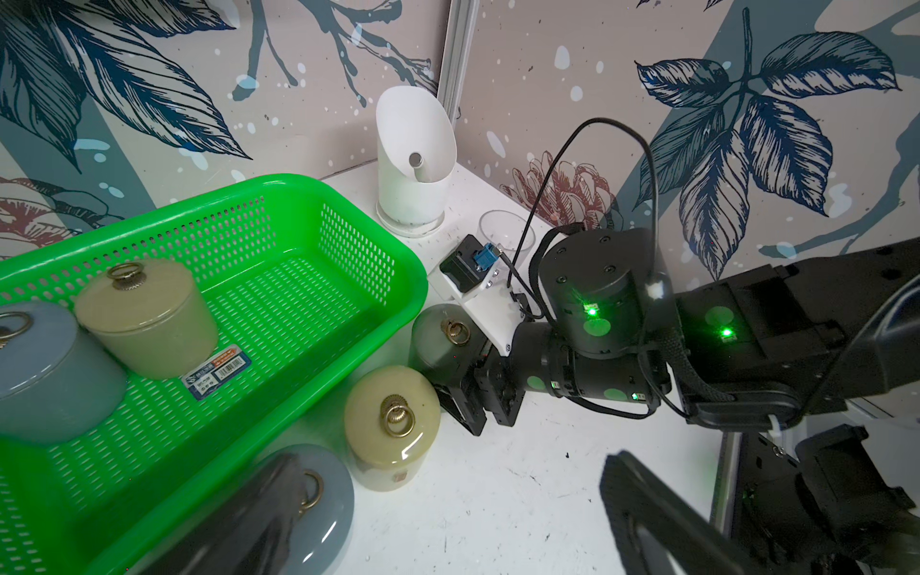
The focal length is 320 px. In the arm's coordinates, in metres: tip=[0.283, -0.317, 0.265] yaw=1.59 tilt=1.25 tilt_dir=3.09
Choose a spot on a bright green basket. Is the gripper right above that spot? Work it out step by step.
Bright green basket: pixel (311, 284)
Spot straight below the gripper: (393, 565)
Error right in the image ≈ -0.144 m
Error up in the image ≈ 0.271 m
Image right, in the arm's axes = (cos(yaw), sin(yaw)) = (cos(1.59), sin(1.59)) = (-0.019, 1.000)
Image up, in the arm's axes = (-sin(yaw), cos(yaw)) = (-1.000, -0.019)
Move = error right × image right + error up × image up = -0.144 × (-0.019, 1.000) + 0.271 × (-1.000, -0.019) = (-0.268, -0.149) m
Target = tip + move = (0.283, -0.317) + (-0.268, -0.149) = (0.015, -0.466) m
Distance to move = √((-0.268)² + (-0.149)²) = 0.307 m
Lined up (within 0.02 m)? 0.307 ≥ 0.02, so no
